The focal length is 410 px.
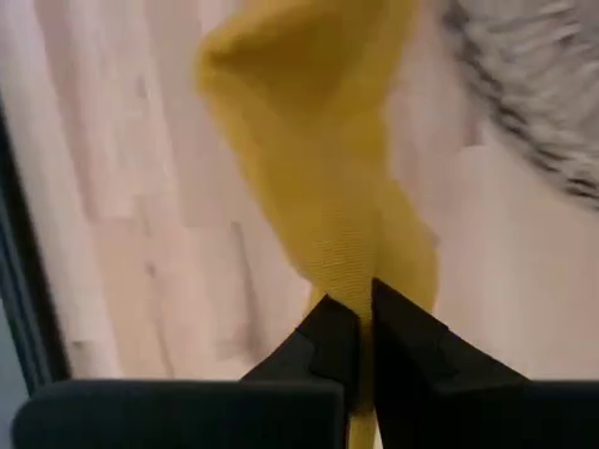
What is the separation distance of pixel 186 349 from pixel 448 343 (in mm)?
304

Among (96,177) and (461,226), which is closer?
(461,226)

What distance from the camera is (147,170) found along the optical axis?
31.5 centimetres

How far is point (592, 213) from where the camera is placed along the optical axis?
240 mm

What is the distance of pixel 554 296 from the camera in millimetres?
254

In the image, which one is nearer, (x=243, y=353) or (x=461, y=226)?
(x=461, y=226)

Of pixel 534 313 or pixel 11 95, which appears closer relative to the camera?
pixel 534 313

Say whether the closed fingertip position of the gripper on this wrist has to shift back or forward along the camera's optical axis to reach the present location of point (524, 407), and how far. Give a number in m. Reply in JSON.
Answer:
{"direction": "back", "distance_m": 0.074}

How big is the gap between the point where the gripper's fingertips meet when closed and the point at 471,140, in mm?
186

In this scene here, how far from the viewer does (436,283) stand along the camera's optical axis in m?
0.273

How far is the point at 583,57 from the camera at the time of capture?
226 millimetres

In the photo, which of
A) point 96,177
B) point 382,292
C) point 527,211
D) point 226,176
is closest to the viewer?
point 382,292

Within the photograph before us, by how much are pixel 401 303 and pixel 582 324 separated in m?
0.240

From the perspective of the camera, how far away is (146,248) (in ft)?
1.075

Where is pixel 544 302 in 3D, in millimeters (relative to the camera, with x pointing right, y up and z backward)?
(163, -52, -257)

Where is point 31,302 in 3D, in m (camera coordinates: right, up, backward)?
(-0.223, -0.065, -0.349)

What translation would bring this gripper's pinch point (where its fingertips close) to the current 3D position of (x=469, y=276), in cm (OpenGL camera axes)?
(9.8, -1.5, -15.8)

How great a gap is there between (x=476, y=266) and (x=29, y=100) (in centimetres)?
36.0

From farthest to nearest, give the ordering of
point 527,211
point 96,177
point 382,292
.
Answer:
point 96,177, point 527,211, point 382,292

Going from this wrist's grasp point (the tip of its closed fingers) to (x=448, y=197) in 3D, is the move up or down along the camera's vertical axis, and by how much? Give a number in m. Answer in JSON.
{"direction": "up", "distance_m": 0.038}

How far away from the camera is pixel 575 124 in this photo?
23.3 centimetres

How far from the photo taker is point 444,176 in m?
0.260

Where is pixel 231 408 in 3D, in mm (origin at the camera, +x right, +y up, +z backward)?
(-6, -16, -35)

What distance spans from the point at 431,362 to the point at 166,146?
0.934 ft

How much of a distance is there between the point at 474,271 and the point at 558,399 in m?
0.252

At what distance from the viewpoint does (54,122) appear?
0.328 m

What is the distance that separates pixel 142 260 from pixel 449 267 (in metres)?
0.235
